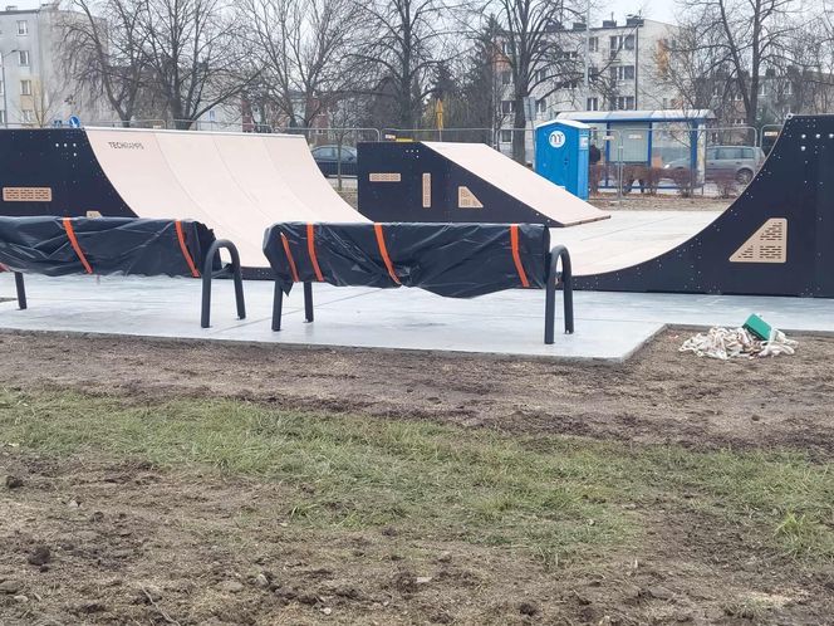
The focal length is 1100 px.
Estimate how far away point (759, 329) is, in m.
7.87
